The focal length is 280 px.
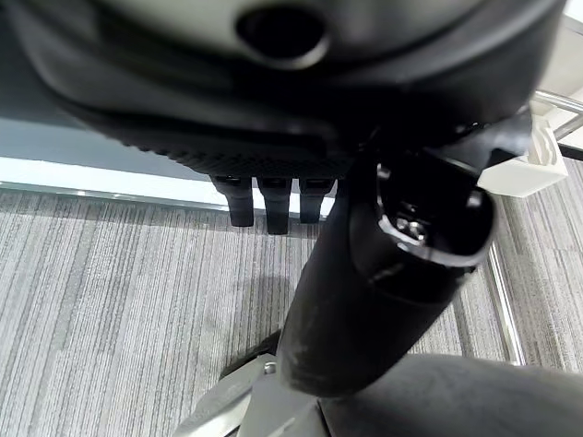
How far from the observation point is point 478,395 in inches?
3.05

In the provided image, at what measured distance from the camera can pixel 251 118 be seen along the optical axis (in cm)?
6.2

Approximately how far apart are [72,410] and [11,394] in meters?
0.093

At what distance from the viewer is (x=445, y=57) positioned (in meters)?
0.047

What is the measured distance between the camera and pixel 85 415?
458mm

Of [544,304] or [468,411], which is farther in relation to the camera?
[544,304]

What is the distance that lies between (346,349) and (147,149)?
0.077m

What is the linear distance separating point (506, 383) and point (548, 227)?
105.8 cm

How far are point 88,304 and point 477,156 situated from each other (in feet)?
2.063

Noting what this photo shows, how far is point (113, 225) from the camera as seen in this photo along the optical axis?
0.569 metres

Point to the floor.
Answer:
(117, 283)

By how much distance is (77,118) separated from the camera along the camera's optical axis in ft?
0.208

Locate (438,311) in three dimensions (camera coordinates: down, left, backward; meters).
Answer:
(0.022, -0.035, -0.064)

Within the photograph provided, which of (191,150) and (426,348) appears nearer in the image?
(191,150)

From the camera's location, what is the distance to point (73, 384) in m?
0.469

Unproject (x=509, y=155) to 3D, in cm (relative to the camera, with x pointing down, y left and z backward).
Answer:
(-1.5, -5.2, -6.4)

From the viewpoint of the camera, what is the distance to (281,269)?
2.018 ft

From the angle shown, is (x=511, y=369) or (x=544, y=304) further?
(x=544, y=304)
